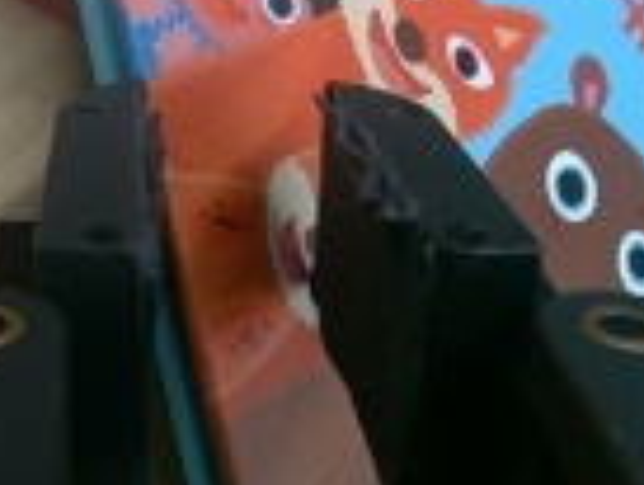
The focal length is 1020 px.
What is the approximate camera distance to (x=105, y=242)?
0.072m

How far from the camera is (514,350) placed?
7.8cm

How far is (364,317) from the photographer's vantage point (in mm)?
89

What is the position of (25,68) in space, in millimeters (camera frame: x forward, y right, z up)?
(116, -35, 21)

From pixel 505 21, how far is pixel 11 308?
0.086m

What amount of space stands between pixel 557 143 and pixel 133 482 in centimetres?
8.1

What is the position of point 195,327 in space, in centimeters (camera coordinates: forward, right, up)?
(10.0, -1.3, -0.8)

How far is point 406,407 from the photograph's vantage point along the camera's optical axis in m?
0.080

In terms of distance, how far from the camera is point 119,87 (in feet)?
0.310

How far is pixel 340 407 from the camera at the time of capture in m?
0.114

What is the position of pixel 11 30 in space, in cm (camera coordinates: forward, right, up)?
(11.5, -3.7, 2.5)

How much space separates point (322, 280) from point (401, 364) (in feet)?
0.071

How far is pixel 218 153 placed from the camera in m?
0.103

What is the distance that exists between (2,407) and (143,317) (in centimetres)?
1.5

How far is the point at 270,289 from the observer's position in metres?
0.106

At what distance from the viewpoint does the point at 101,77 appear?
0.100 m
